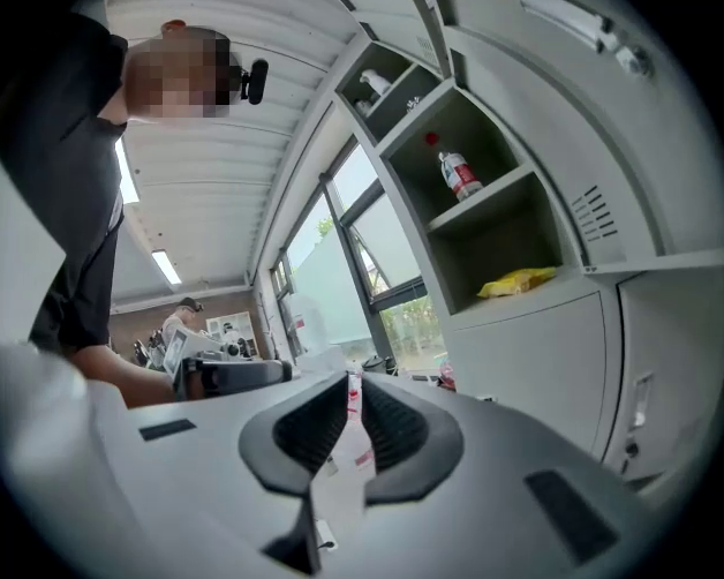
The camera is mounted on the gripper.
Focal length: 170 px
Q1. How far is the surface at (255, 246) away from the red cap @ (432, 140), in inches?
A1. 136.8 in

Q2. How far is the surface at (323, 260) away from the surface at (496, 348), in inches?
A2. 79.7 in

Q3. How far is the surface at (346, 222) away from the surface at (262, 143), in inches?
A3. 49.6 in

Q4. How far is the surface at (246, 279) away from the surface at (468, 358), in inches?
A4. 190.1 in

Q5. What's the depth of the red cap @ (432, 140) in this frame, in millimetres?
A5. 368 mm

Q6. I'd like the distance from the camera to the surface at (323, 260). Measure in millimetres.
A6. 2099 mm

